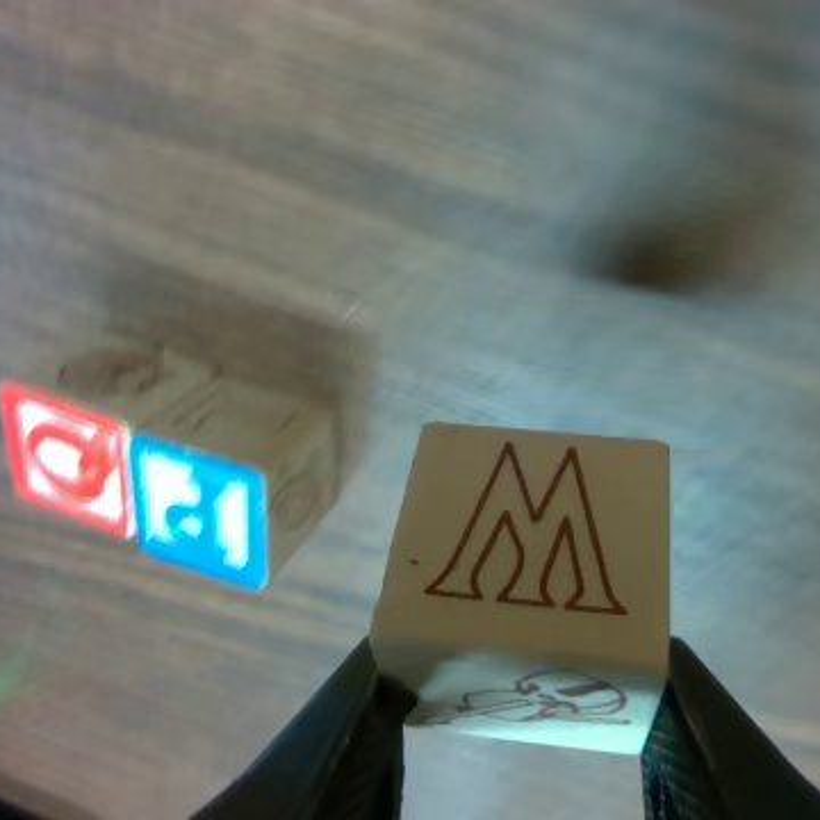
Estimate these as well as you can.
[INFO] the small wooden block @ (x=520, y=622) measured width (mm): 33
